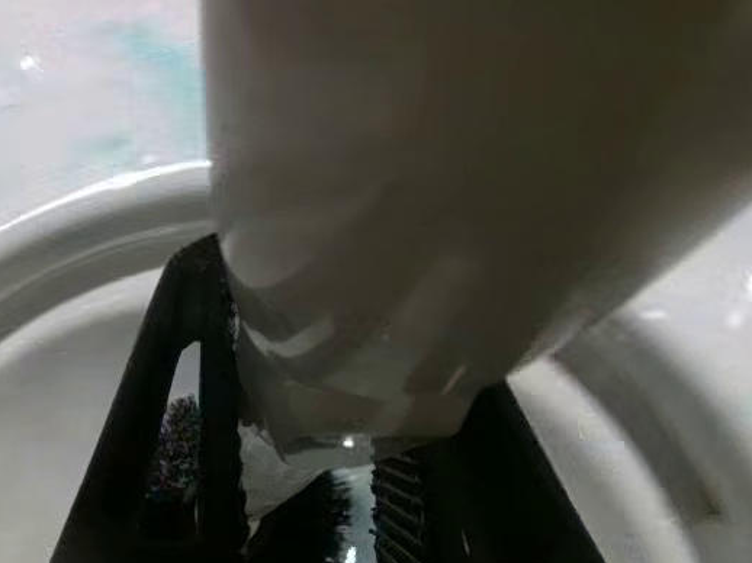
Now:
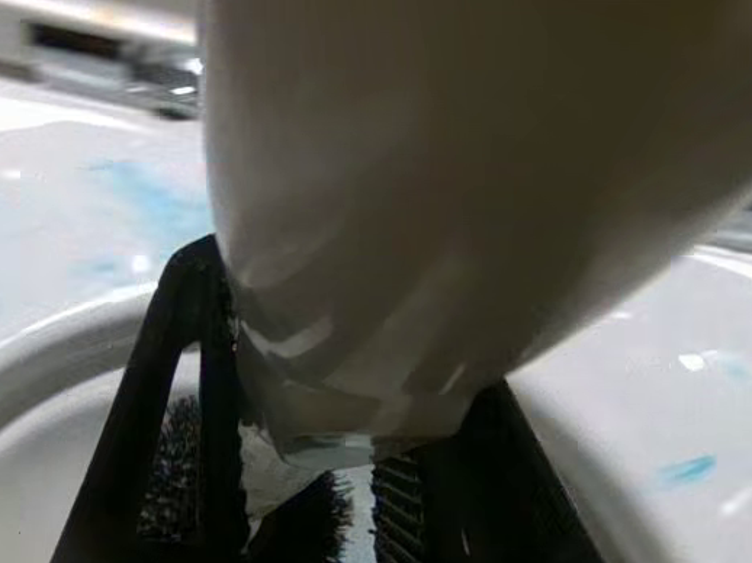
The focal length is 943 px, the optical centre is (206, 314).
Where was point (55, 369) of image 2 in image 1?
[59, 266]
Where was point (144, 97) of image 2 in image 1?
out of view
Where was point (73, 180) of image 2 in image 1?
[79, 46]
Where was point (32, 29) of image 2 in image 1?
out of view
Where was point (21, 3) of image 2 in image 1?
out of view
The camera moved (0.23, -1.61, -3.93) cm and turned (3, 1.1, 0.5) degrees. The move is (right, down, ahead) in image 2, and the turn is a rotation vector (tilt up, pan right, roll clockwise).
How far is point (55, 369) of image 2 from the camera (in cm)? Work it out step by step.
In image 1: (59, 266)
Lens distortion: small
With the camera's turn undone = (59, 266) rotated by (-3, -1.1, -0.5) degrees = (40, 317)
Parallax in y = 317 - 369 = -52 px
Pixels from centre = 317 - 314 = 3 px
Depth = (focal length × move down - pixels from centre × move ahead) / parallax = (943 × (-1.61) - 3 × (-3.93)) / (-52) = (-1518.23 - (-11.79)) / (-52) = -1506.44 / (-52) = 29.0 cm
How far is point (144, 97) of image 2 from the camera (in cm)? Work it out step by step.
In image 1: out of view, so can't triangulate
Depth by eye ≈ 28.8 cm
